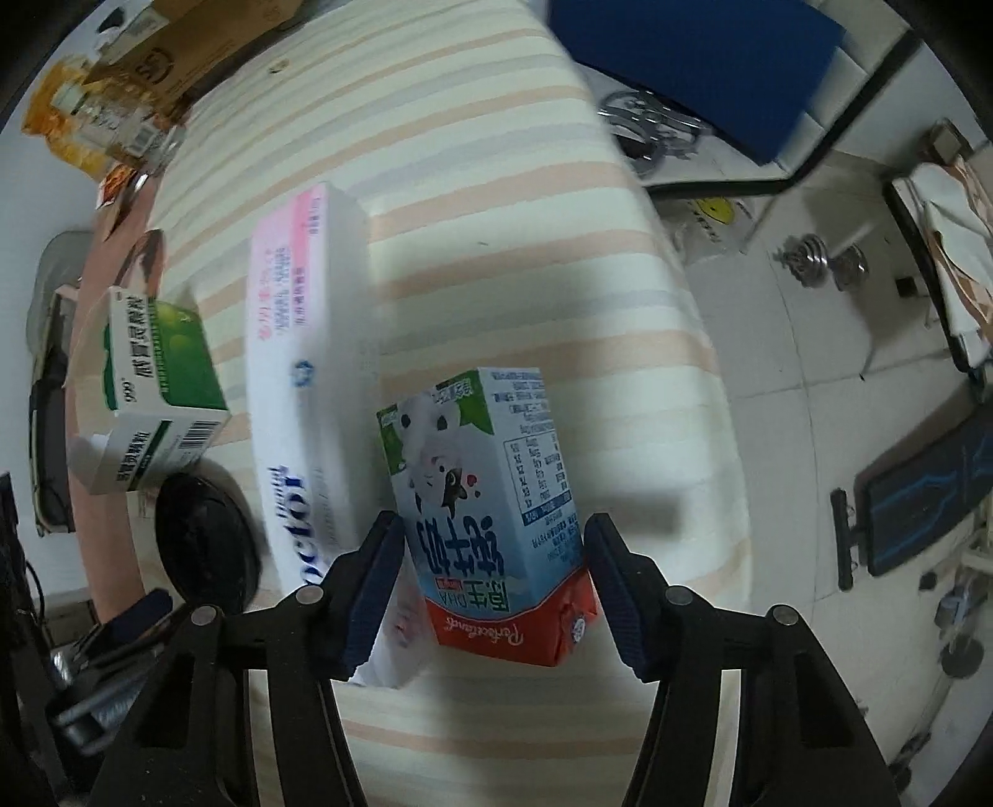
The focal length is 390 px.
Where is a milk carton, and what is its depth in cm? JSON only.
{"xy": [491, 509], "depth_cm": 9.4}
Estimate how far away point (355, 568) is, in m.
0.09
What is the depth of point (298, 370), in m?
0.13
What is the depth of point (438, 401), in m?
0.10
